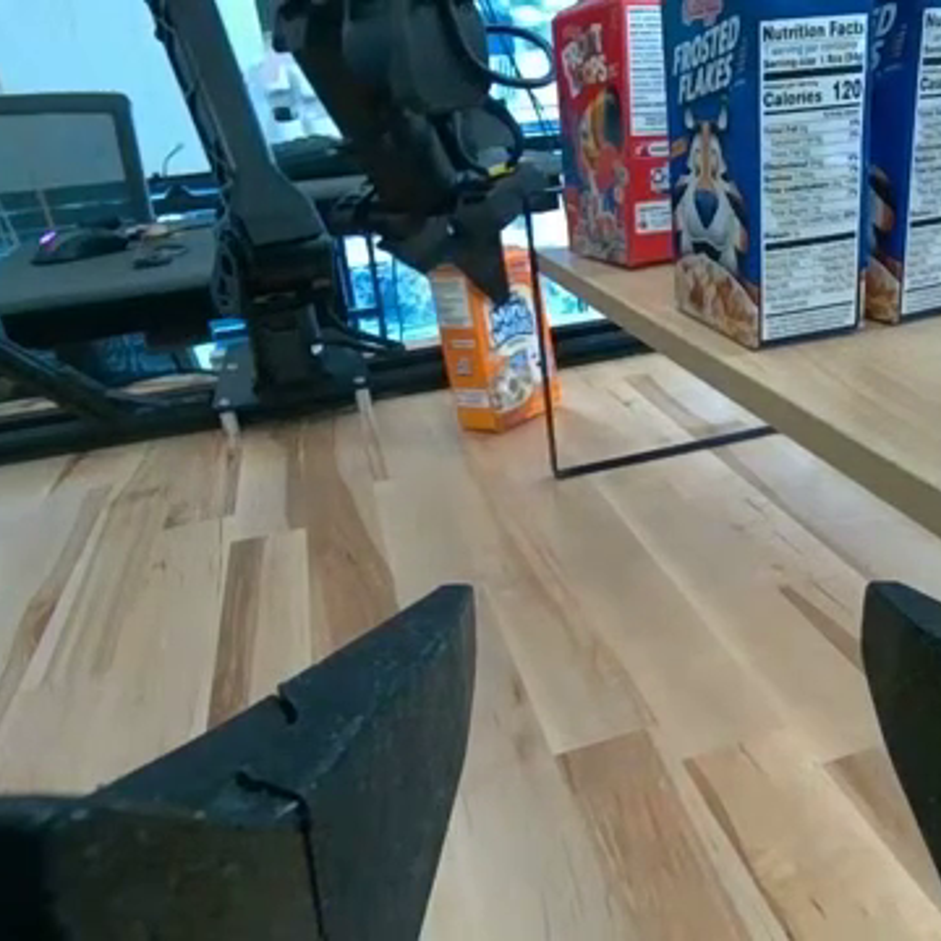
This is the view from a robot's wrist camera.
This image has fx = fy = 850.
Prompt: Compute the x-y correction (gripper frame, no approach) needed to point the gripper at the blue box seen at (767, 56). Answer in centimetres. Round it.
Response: Move the gripper 4 centimetres to the right and 8 centimetres up.

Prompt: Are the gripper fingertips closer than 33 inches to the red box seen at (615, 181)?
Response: Yes

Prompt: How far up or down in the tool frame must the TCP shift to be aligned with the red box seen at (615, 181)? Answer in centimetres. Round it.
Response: The gripper's vertical error to the red box seen at (615, 181), expressed in its own frame, is 4 centimetres up.

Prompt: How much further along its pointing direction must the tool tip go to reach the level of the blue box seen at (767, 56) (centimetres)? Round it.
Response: I'd say 18 centimetres.

